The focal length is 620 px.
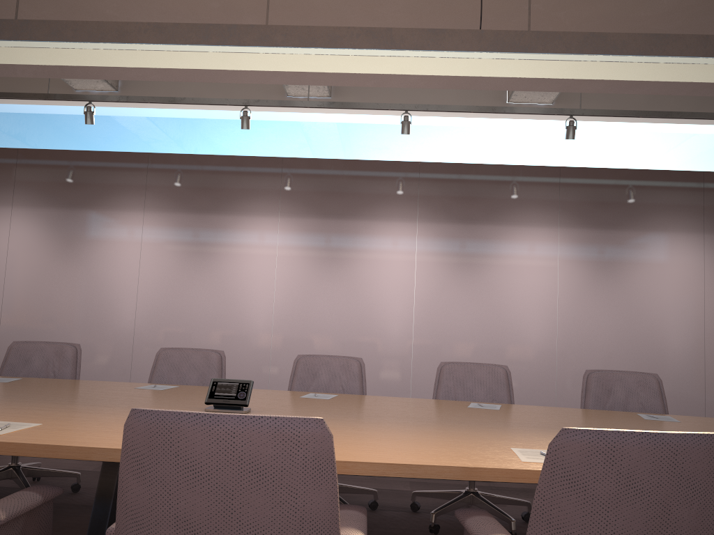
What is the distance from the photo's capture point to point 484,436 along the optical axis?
2.44m

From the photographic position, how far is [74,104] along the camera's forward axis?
7532 mm

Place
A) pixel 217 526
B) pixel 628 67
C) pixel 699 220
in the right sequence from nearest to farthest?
pixel 217 526
pixel 628 67
pixel 699 220

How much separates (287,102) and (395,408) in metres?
3.55

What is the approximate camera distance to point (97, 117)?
754cm

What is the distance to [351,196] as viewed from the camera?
274 inches

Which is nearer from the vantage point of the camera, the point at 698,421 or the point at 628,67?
the point at 628,67

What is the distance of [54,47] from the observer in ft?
9.58

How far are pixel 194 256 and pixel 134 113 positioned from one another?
6.64 feet

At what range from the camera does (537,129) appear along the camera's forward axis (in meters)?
7.26

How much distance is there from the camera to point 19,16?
4.09 meters

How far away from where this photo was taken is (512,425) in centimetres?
276

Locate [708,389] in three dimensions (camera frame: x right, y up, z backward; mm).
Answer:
(3735, -1292, -6566)

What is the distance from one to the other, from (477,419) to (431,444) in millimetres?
770

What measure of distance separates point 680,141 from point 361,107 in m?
3.98

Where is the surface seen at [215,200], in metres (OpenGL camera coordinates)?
(-1.61, 0.76, -7.03)

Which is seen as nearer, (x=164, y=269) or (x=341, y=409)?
(x=341, y=409)

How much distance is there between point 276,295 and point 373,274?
3.62 feet

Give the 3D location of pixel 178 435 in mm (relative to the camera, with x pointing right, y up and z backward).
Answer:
(-394, -372, -1367)

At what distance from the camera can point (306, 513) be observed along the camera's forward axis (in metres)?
1.40

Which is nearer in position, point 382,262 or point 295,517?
point 295,517

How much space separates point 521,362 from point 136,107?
543 cm

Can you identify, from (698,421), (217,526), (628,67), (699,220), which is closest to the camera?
(217,526)
